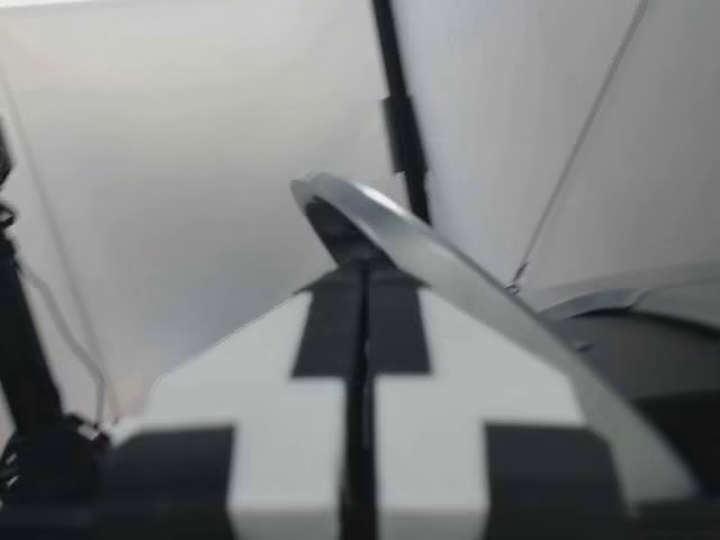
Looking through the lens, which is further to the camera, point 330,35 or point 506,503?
point 330,35

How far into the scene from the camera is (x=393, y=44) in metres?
0.734

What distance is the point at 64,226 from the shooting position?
885 millimetres

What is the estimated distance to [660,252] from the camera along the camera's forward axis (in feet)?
1.516

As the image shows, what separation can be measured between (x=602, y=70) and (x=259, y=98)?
447 millimetres

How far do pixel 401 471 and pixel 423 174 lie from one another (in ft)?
2.354

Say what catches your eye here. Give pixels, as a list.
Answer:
- silver handle [450, 264]

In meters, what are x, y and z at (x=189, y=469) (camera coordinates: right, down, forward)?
(-0.014, 0.016, 0.061)

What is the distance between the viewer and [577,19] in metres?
0.471

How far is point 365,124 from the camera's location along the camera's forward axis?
80.4 centimetres

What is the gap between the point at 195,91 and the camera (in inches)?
32.21

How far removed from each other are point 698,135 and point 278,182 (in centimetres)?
52.0

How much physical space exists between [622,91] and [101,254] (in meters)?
0.662

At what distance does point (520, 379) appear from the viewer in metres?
0.072

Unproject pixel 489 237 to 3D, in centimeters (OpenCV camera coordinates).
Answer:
(12.3, -3.9, 66.5)

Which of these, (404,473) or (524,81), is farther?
(524,81)

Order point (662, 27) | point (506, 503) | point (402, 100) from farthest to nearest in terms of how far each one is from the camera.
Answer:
point (402, 100), point (662, 27), point (506, 503)

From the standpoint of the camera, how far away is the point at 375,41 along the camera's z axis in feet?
2.438
